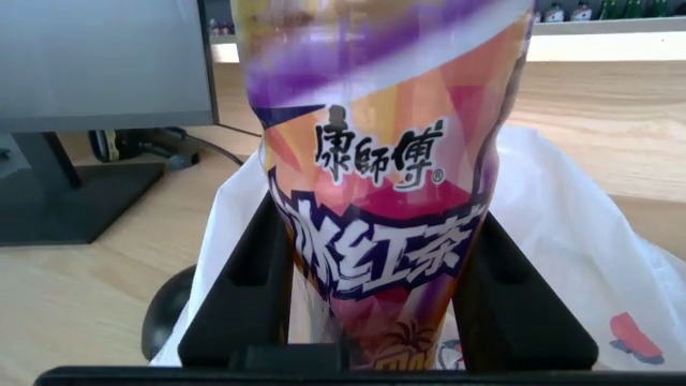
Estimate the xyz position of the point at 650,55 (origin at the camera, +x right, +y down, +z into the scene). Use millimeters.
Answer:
(223, -100, 252)

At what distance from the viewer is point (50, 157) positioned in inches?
16.60

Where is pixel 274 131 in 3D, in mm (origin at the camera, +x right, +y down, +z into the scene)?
(-13, -12, 70)

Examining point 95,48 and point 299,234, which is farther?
point 95,48

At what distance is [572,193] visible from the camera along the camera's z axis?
7.51 inches

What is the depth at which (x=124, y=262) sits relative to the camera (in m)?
0.332

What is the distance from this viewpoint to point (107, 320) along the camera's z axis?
272 mm

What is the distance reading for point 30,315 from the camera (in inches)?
11.19

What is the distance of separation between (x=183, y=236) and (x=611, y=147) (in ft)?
1.459

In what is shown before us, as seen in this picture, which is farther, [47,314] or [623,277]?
[47,314]

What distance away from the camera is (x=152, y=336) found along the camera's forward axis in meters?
0.237

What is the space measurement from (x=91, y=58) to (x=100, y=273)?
21.3cm

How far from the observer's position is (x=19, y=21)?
347 millimetres

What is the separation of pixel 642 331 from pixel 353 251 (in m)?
0.187

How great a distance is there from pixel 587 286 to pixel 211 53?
367 mm

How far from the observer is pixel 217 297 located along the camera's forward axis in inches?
2.98

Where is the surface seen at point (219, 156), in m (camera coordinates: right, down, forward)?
(-0.182, -0.056, 0.525)

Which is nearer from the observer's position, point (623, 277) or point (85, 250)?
point (623, 277)

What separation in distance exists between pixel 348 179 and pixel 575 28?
298 millimetres

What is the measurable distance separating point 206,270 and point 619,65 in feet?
1.249

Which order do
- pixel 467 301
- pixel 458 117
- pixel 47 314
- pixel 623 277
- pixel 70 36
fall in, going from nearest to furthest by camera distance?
pixel 458 117
pixel 467 301
pixel 623 277
pixel 47 314
pixel 70 36

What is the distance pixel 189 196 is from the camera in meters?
0.430

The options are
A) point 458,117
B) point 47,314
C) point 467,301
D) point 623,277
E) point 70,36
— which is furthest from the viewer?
point 70,36
